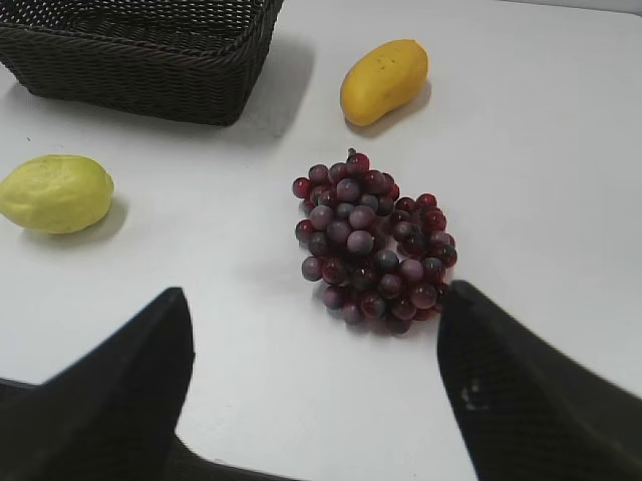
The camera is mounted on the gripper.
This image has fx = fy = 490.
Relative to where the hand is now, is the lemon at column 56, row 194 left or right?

left

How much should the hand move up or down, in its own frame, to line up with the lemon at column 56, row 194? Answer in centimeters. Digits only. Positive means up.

-7.8

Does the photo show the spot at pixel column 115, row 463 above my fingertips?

no

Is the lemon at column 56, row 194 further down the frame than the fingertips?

no

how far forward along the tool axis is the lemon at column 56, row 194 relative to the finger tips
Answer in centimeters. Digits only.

29.5

